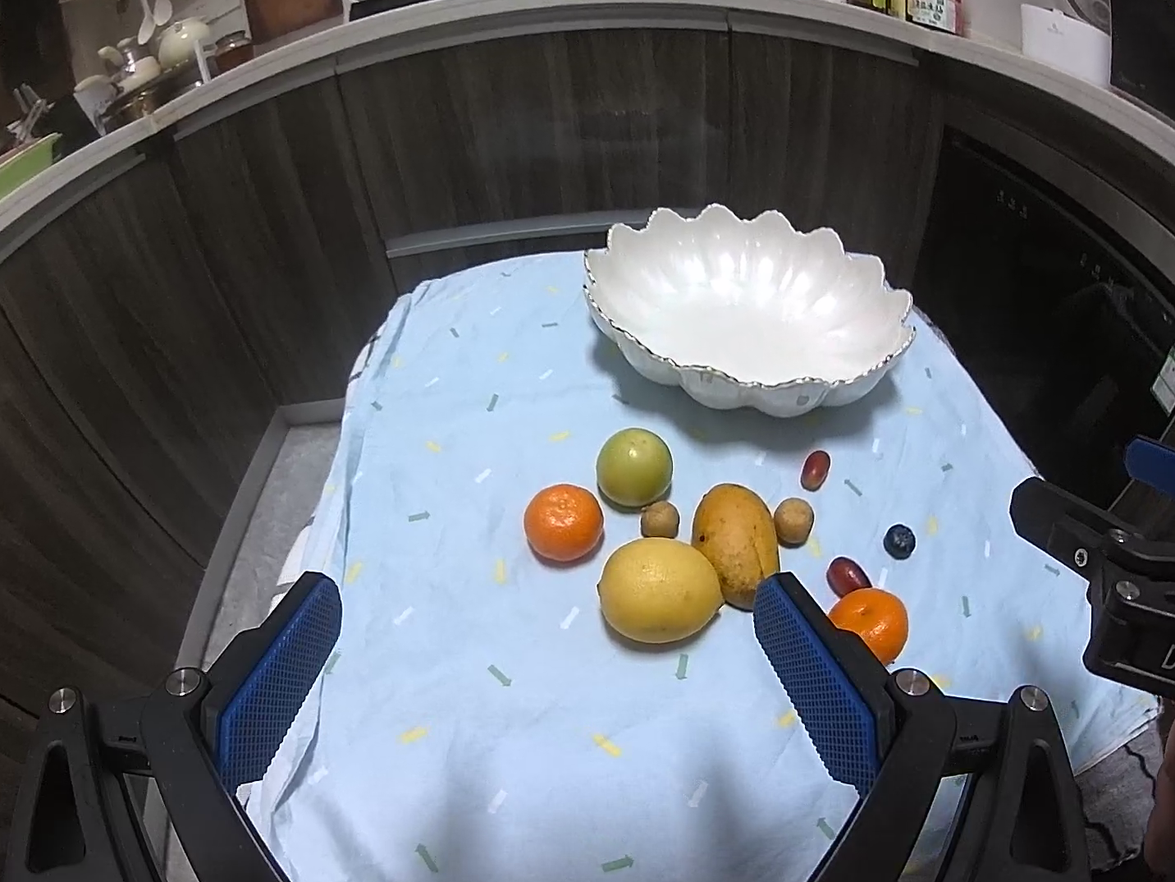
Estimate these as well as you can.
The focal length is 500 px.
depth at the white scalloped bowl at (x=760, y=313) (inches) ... 17.4
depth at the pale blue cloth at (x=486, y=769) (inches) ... 8.1
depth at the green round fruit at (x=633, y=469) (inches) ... 11.5
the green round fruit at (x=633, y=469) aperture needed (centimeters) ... 4.6
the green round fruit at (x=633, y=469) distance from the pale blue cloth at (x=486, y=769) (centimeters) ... 18.5
